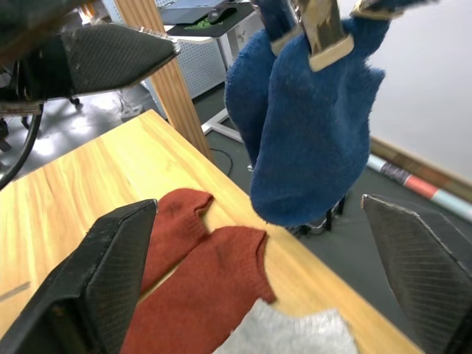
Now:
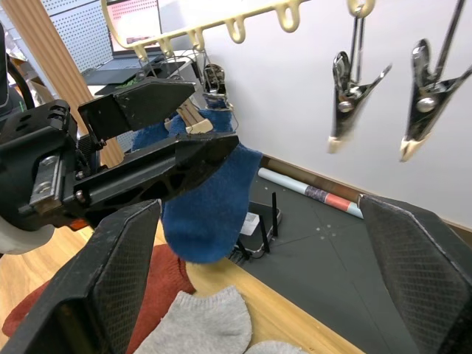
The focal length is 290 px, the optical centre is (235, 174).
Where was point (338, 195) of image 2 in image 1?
[423, 179]
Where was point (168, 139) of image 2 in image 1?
moved
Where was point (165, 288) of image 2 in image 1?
[238, 289]
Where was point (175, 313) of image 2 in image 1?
[251, 329]
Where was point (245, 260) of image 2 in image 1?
[302, 235]
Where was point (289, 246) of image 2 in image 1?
[354, 228]
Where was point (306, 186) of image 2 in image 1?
[383, 162]
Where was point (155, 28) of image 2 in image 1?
out of view
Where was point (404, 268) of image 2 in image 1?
on the gripper
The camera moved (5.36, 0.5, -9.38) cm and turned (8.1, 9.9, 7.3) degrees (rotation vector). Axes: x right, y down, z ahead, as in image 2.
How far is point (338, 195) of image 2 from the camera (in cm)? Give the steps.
Match in image 1: (423, 179)
Lens distortion: small
Without the rotation = (423, 179) rotated by (-8.1, -9.9, -7.3) degrees = (361, 199)
Disparity in x = 361 - 338 = 23 px
Pixels from centre = 361 - 235 = 126 px
Depth = (focal length * move right - pixels from centre * move ahead) / disparity = (290 * 5.36 - 126 * (-9.38)) / 23 = (1554.4 - (-1181.88)) / 23 = 2736.28 / 23 = 119.0 cm
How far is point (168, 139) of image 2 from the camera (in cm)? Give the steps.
Match in image 1: it moved, so can't triangulate
Depth by eye: about 13.5 cm
